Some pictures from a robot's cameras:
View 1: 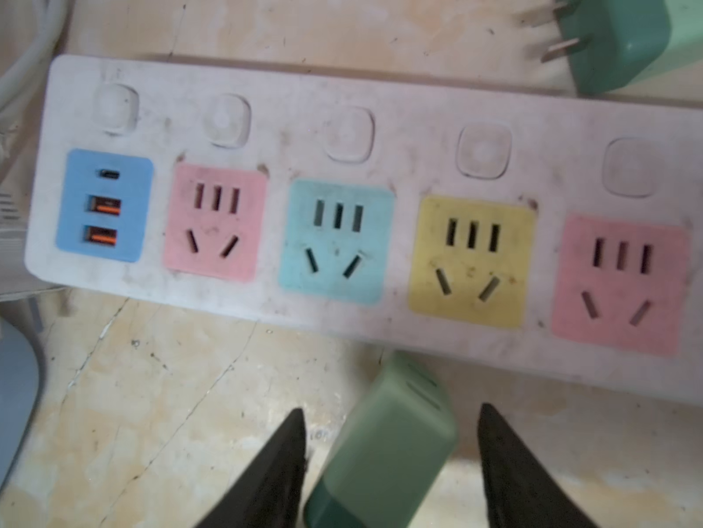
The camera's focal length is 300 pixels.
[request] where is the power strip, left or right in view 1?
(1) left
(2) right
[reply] (2) right
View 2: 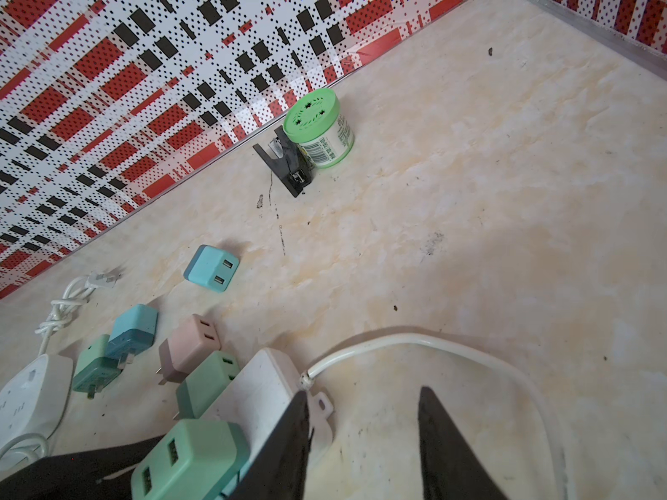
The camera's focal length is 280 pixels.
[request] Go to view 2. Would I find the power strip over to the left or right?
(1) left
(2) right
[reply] (1) left
